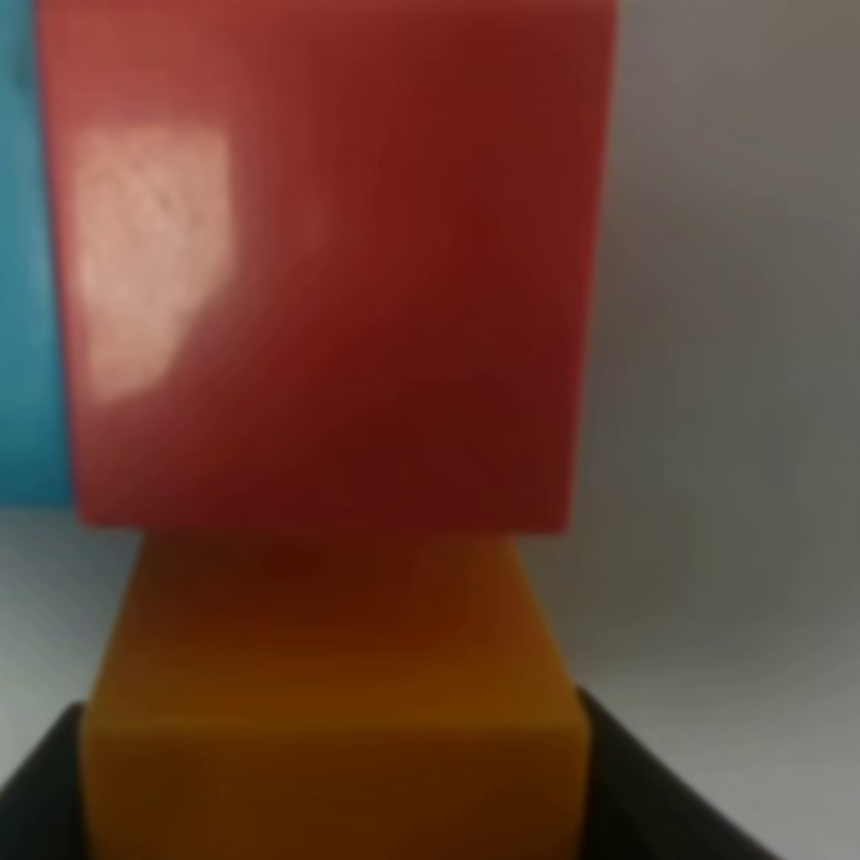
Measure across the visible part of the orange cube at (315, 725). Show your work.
True size: about 4.5 cm
Opposite edges: (84, 725), (586, 725)
Size in the image = 586 - 84 = 502 px
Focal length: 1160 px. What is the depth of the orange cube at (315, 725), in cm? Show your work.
Depth = focal length * true size / size in the image = 1160 * 4.5 / 502 = 10.4 cm
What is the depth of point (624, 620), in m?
0.148
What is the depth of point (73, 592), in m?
0.156
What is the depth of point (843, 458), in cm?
13.9
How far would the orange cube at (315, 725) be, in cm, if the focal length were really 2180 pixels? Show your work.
Depth = focal length * true size / size in the image = 2180 * 4.5 / 502 = 19.5 cm
